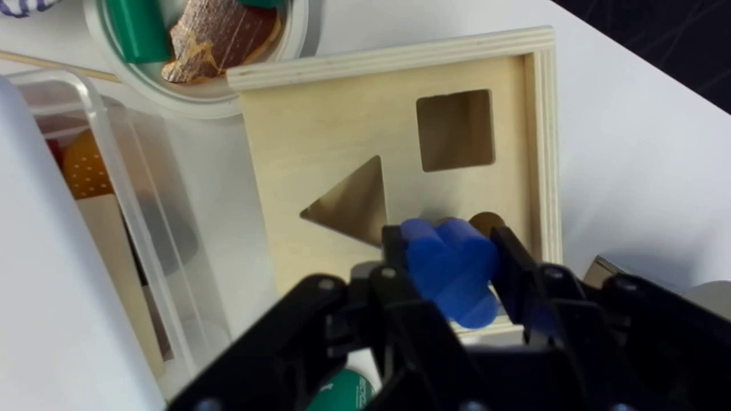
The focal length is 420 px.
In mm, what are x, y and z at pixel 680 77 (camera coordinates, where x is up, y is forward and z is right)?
(330, 1067, 793)

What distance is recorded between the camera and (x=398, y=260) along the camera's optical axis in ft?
0.447

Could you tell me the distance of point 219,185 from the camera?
0.328 meters

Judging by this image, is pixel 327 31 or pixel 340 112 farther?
pixel 327 31

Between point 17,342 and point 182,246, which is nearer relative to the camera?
point 17,342

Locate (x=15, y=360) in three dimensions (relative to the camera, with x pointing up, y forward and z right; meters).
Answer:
(-0.080, 0.220, -0.185)

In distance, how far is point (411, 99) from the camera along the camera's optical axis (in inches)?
7.38

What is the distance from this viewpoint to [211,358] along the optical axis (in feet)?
0.993

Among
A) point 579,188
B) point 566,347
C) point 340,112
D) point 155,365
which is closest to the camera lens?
point 566,347

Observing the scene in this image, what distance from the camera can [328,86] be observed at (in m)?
0.183

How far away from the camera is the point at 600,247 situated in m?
0.350

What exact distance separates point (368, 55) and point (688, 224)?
1.064ft

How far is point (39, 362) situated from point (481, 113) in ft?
0.849

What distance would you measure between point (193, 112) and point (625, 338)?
0.289 m

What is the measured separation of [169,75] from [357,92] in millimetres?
180

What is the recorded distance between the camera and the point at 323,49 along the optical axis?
0.306 meters

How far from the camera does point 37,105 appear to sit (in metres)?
0.235

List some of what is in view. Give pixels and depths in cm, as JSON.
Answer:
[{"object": "wooden box", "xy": [331, 125], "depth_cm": 18.8}, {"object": "blue block", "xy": [451, 274], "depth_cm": 15.7}, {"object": "pale bowl", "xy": [197, 103], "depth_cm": 30.1}]
